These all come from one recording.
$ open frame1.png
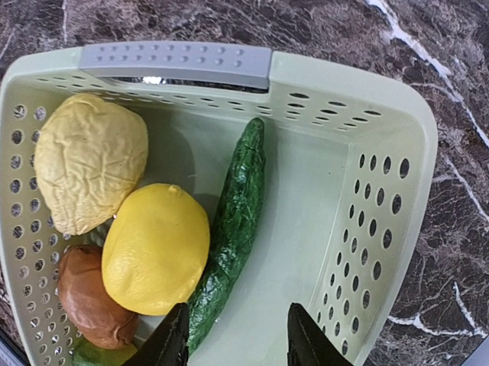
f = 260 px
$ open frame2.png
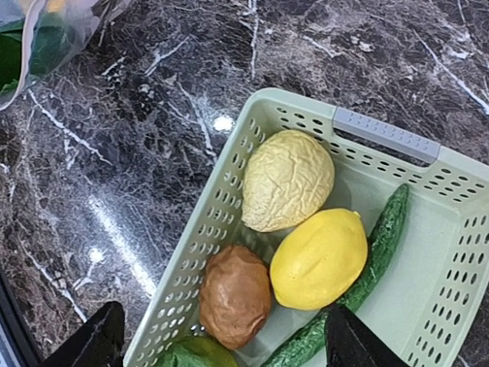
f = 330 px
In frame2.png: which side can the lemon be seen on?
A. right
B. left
A
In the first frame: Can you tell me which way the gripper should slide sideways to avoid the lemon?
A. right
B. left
A
